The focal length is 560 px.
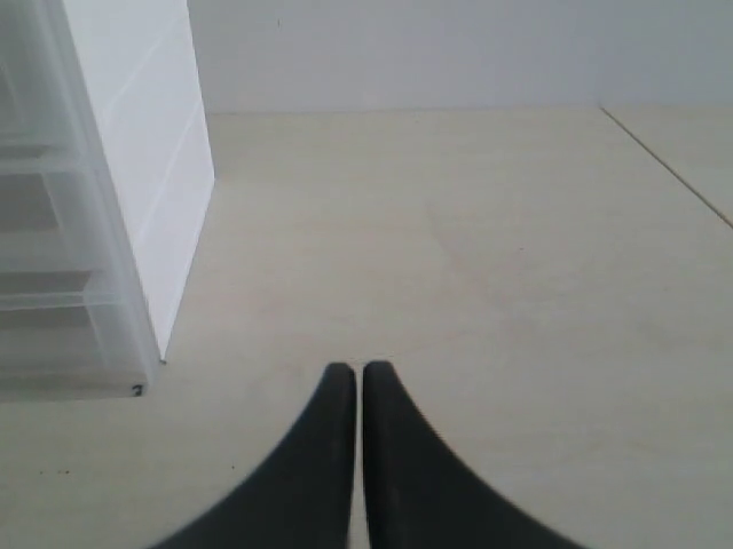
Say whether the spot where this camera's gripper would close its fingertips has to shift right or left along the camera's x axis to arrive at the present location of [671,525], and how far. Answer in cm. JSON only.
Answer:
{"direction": "right", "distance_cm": 14.3}

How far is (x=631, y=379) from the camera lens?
13.23 inches

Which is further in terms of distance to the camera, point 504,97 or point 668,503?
point 504,97

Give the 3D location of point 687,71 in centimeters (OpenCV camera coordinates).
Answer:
(37.8, -20.7, 66.8)

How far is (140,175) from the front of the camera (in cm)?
30.8

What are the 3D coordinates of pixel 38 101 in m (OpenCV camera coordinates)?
(-0.133, -0.060, 0.233)

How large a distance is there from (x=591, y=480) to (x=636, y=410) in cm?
5.9

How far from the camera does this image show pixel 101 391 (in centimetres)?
32.4

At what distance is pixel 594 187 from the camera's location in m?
0.527

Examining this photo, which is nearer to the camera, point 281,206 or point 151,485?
point 151,485

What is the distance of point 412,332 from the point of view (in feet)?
1.202

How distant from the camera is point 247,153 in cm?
57.3

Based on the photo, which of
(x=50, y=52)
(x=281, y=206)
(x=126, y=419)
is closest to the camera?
(x=50, y=52)

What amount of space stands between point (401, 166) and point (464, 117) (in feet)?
0.480

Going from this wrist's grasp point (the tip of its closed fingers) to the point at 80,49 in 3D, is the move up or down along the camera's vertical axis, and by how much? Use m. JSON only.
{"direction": "up", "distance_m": 0.114}

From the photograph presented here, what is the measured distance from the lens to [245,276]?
0.411 m

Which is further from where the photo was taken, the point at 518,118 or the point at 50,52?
the point at 518,118

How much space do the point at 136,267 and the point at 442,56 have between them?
452 mm

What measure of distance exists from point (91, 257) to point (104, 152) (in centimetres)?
5.6

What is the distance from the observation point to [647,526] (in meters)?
0.264

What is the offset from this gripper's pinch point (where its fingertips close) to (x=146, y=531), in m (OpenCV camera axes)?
(-0.099, 0.097, 0.139)

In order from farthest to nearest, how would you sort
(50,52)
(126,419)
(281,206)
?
(281,206)
(126,419)
(50,52)

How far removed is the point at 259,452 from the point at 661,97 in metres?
0.637

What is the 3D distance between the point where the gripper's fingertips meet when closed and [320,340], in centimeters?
24.1

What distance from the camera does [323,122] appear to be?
63.9cm

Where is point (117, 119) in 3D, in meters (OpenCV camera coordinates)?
(-0.120, -0.063, 0.277)

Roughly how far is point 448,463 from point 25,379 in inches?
13.05
